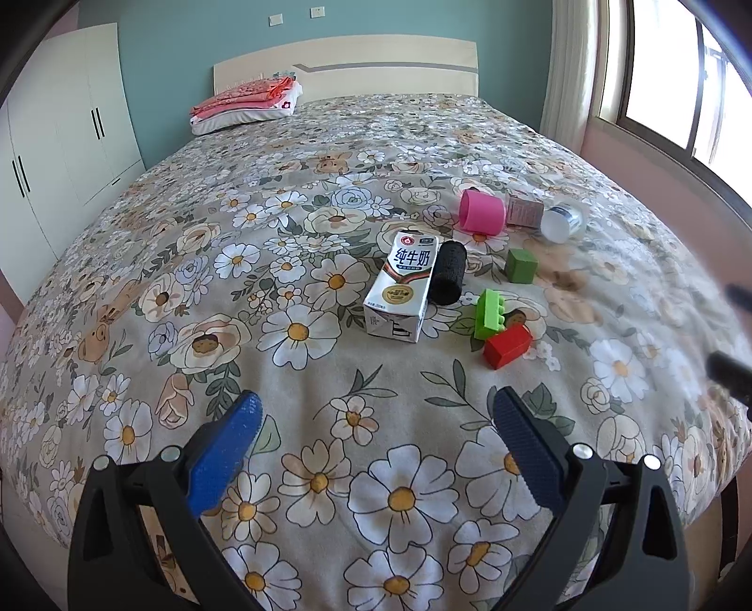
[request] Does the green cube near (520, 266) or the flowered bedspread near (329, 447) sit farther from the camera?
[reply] I'd go with the green cube.
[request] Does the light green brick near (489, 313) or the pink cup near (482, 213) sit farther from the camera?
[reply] I'd go with the pink cup.
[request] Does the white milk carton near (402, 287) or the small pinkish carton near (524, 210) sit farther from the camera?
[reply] I'd go with the small pinkish carton.
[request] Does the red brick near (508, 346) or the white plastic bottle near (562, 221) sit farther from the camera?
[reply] I'd go with the white plastic bottle.
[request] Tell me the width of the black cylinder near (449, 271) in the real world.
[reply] 0.031 m
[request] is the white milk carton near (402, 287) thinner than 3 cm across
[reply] no
